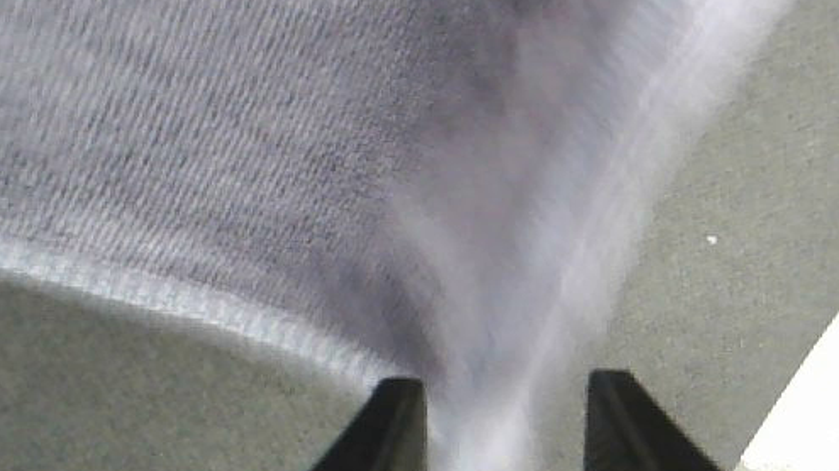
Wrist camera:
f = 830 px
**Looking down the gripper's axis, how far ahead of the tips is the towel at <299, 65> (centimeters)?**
4.3 centimeters in the pointing direction.

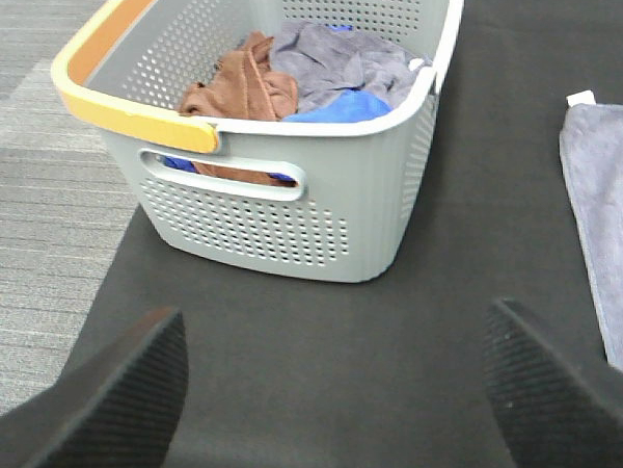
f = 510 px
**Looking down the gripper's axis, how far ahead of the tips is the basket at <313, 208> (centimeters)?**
23.4 centimeters in the pointing direction.

